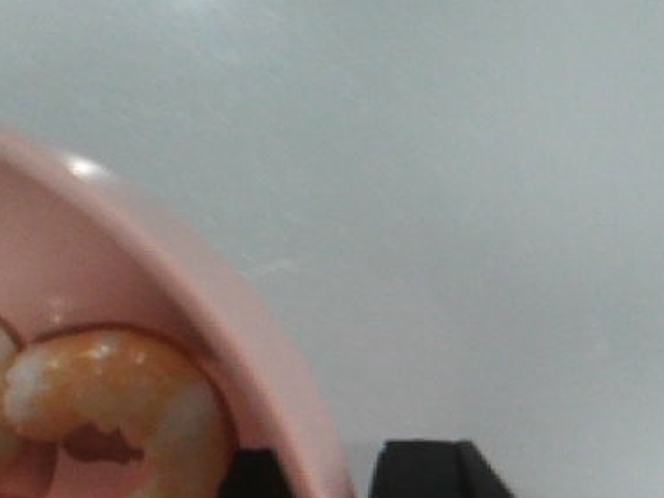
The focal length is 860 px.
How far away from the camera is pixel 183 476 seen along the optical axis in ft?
0.455

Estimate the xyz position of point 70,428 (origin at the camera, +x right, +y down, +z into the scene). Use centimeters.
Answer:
(-4.3, 3.0, 14.2)

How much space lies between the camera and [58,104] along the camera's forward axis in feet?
0.801

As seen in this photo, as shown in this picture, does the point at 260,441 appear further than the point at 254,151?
No

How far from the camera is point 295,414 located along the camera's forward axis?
16.5cm

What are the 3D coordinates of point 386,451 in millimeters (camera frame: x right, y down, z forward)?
(7, 26, 109)

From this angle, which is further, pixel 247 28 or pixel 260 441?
pixel 247 28

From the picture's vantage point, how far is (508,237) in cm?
21.2

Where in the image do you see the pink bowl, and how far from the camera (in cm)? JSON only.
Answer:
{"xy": [288, 402], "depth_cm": 16.8}

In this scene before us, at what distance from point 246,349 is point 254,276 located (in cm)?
5.1

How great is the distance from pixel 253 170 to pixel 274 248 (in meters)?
0.022

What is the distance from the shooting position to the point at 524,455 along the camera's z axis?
0.676ft

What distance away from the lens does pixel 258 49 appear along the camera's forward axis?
0.232 m

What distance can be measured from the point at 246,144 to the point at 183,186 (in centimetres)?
2.1

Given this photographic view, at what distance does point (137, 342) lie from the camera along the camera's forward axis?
13.9 centimetres

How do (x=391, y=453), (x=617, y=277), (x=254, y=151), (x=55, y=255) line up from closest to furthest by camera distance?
(x=391, y=453), (x=55, y=255), (x=617, y=277), (x=254, y=151)

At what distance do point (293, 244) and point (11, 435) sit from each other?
9.7cm

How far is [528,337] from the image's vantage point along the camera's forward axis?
8.21 inches
